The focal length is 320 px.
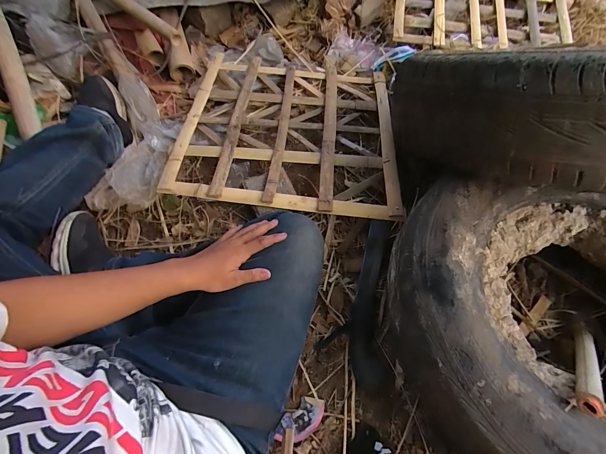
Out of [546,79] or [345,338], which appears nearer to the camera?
[546,79]

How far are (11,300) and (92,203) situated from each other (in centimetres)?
38.4

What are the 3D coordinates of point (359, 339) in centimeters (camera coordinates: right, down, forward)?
(10.7, 20.8, 59.1)

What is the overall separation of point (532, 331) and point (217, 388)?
56.1 centimetres

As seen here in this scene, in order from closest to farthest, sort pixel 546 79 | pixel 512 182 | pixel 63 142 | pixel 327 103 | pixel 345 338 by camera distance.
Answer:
pixel 546 79, pixel 512 182, pixel 345 338, pixel 63 142, pixel 327 103

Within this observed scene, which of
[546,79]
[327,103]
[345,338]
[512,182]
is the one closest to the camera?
[546,79]

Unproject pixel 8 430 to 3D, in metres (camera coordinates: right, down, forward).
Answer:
(-0.191, 0.132, 0.216)

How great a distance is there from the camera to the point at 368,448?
1.725 feet

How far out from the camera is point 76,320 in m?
0.408

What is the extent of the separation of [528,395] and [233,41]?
121.5 cm

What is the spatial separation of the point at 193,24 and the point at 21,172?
0.734m

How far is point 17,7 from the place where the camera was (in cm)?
91.4

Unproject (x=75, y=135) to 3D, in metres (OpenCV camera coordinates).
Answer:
(-0.497, -0.202, 0.697)

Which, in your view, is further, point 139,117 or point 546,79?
point 139,117

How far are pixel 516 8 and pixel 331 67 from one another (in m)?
0.690

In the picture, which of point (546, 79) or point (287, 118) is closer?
point (546, 79)

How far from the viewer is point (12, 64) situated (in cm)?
73.6

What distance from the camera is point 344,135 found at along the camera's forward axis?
820 millimetres

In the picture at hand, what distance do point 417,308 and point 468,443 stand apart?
17.1 cm

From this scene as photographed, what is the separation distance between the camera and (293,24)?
112.8 centimetres

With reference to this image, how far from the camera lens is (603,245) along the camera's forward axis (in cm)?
53.9

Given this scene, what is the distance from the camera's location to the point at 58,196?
25.90 inches

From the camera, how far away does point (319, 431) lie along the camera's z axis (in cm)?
53.4
